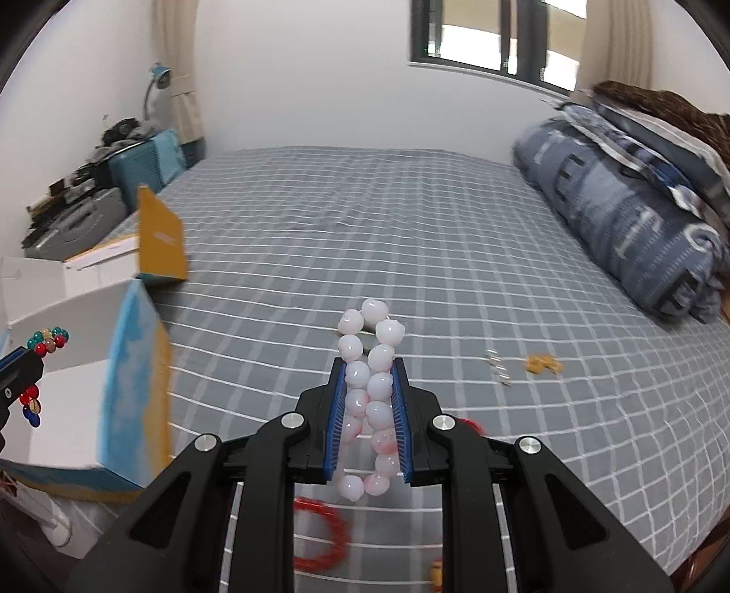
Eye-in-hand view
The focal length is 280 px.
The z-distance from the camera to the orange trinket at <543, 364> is 30.9 centimeters.
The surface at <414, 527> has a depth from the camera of 18.0 centimeters.
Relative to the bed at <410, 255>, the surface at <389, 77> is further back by 31.2 centimeters.
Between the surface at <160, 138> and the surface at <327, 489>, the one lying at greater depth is the surface at <160, 138>.
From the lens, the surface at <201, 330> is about 35.6 centimeters away.
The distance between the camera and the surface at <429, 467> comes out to 6.0 centimeters.
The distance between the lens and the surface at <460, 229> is 63.4 centimeters.
